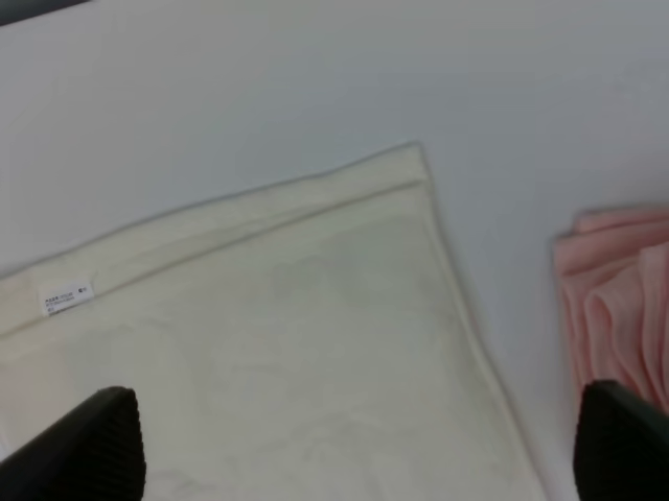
Q: What's the spatial distance between point [326, 409] and the cream-white towel located at [262, 346]? (in centimeters) A rough figure will do.
A: They're about 5 centimetres apart.
Q: Checking: how far is point [477, 358] from point [379, 476]? (in centimeters) A rough figure will do.
A: I get 8 centimetres.
Q: Tell me the distance from the viewpoint to the cream-white towel located at [262, 346]. (in centimeters) A rough figure will do.
A: That's 32 centimetres.
Q: Give the 3D distance separating point [391, 228] and point [279, 383]. (in centimeters) A rough figure will do.
A: My estimate is 10 centimetres.
